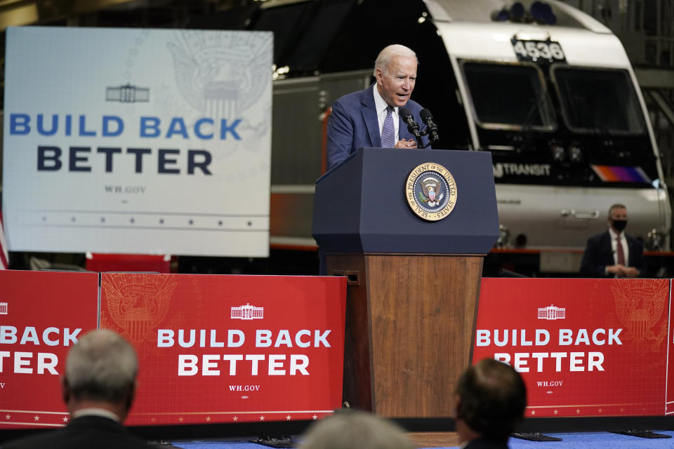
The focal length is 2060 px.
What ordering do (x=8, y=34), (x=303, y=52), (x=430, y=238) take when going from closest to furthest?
1. (x=430, y=238)
2. (x=8, y=34)
3. (x=303, y=52)

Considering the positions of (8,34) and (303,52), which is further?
(303,52)

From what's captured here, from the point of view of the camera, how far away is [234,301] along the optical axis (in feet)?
37.6

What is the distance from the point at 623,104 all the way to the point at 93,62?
22.3 ft

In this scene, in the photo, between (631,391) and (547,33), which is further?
(547,33)

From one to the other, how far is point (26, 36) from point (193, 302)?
1009cm

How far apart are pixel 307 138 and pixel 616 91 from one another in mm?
3748

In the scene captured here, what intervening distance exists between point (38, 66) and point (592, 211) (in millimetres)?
6667

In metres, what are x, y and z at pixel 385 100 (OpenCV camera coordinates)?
(0.26, -0.68, 11.24)

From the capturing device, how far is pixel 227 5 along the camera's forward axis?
43032 millimetres

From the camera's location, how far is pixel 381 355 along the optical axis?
34.4ft

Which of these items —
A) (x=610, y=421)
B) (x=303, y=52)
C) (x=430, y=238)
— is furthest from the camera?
(x=303, y=52)

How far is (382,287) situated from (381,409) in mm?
630

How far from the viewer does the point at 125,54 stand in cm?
2113

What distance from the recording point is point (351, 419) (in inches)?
163

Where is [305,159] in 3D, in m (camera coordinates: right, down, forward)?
(-0.38, -0.79, 25.14)

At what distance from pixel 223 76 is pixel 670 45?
1164 centimetres

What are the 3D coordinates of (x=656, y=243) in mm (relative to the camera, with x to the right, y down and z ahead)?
(3713, 216, 23948)

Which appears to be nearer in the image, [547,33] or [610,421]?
[610,421]

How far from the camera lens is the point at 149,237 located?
21.3 meters

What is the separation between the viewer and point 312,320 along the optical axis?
37.9 ft

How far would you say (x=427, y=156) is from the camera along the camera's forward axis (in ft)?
34.0

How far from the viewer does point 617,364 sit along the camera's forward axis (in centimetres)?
1264
